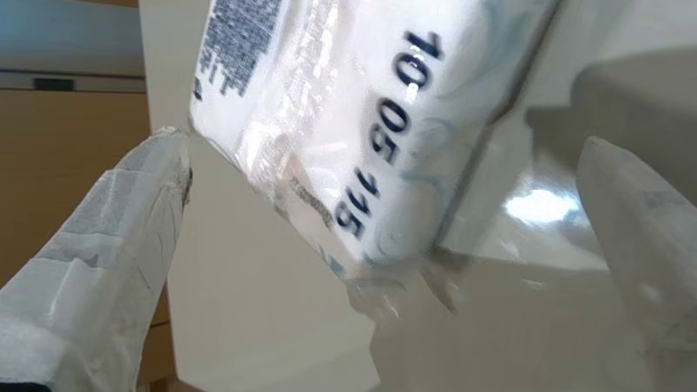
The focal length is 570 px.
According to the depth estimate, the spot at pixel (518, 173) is 0.17 m from the camera.
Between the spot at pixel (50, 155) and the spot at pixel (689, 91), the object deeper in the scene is the spot at pixel (50, 155).
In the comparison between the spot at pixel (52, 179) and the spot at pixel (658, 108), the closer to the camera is the spot at pixel (658, 108).
